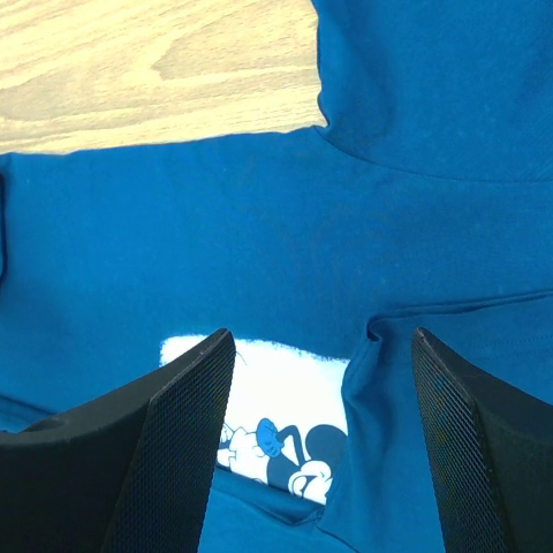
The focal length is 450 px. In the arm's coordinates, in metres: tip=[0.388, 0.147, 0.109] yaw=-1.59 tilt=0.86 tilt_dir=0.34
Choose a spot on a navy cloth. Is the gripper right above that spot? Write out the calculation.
Navy cloth: pixel (494, 192)
Where the gripper would land: (391, 303)
Offset right in the picture ≈ 0.049 m
Offset up in the picture ≈ 0.053 m
Picture right, in the arm's axes = (cos(yaw), sin(yaw)) = (cos(-1.59), sin(-1.59)) = (-0.019, -1.000)
Picture up, in the arm's axes = (-sin(yaw), cos(yaw)) = (1.000, -0.019)
Move = offset right · picture right + offset up · picture up = 0.049 · (-0.019, -1.000) + 0.053 · (1.000, -0.019) = (0.052, -0.050) m
Target = tip + move = (0.388, 0.147) + (0.052, -0.050) = (0.440, 0.097) m
Length of the move = √(0.052² + (-0.050)²) = 0.072 m
Lined up (within 0.02 m)? 0.072 ≥ 0.02, so no
